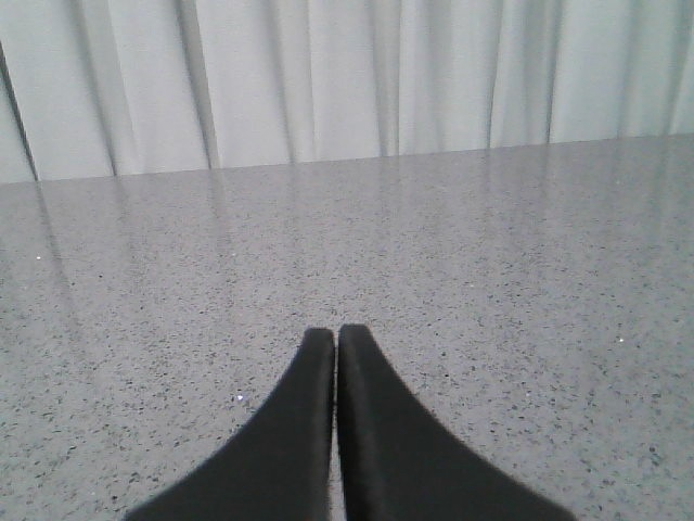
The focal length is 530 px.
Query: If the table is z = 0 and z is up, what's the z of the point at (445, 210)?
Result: 0.0 cm.
